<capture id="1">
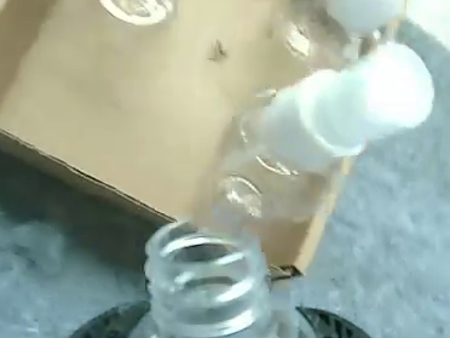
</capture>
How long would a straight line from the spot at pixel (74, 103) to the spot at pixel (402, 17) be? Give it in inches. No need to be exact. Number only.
7

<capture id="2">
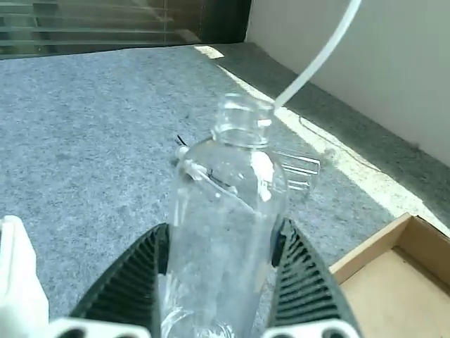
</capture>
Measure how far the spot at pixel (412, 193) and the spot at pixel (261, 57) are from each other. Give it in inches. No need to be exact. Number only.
16

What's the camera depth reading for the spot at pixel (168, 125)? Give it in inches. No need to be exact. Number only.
17

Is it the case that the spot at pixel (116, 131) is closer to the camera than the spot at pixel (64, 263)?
no

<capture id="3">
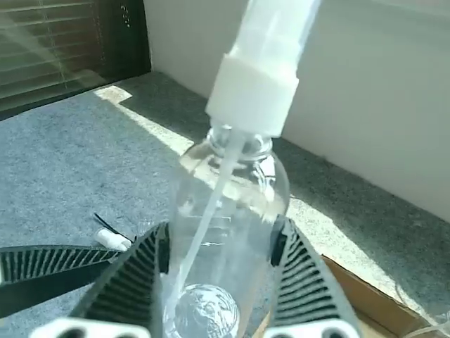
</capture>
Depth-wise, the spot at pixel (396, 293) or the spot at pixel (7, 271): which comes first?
spot at pixel (7, 271)

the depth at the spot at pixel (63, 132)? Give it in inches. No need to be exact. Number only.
21

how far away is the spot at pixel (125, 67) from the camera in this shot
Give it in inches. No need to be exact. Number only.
27

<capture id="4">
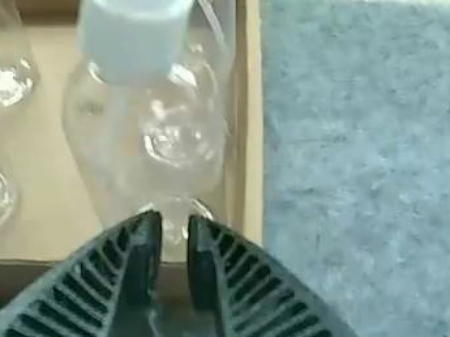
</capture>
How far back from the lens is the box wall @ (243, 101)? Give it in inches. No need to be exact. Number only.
8

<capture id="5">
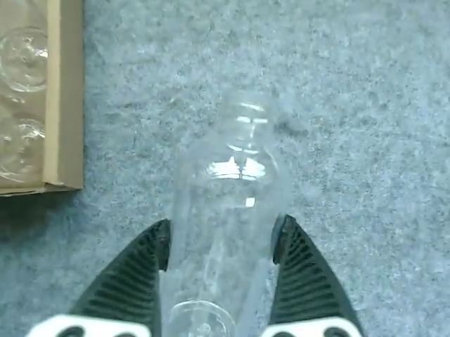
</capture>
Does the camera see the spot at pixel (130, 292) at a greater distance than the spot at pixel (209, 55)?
no

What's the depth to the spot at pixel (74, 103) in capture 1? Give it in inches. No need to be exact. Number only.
10

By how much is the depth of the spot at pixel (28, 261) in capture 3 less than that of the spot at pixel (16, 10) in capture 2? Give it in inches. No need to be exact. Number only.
14

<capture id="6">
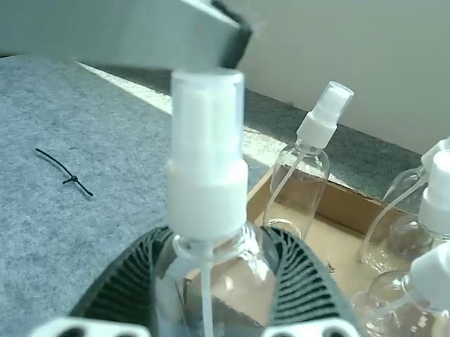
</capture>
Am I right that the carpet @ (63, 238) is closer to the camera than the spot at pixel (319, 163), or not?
no

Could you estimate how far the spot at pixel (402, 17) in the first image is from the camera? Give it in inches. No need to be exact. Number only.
12

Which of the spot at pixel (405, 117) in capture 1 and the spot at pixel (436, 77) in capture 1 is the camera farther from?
spot at pixel (436, 77) in capture 1

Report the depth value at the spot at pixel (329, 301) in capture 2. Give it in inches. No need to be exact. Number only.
3

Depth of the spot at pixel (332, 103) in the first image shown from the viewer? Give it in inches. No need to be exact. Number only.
5

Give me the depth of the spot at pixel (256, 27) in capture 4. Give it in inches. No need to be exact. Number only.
9

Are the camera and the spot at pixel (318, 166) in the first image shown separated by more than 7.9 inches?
no

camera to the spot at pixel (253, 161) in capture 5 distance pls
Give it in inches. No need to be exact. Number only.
7

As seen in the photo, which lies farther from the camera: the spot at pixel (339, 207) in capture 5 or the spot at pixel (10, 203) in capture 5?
spot at pixel (339, 207) in capture 5

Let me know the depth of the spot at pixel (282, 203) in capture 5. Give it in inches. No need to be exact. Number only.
7

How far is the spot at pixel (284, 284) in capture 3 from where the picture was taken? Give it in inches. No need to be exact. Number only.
4

